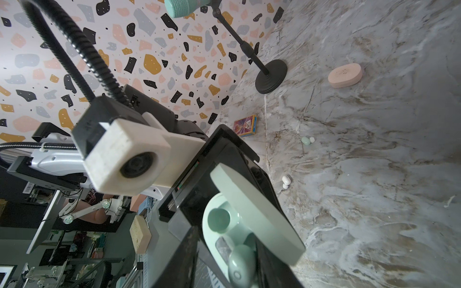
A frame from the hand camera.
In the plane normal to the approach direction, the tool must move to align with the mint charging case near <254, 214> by 1.3cm to the right and 3.1cm up.
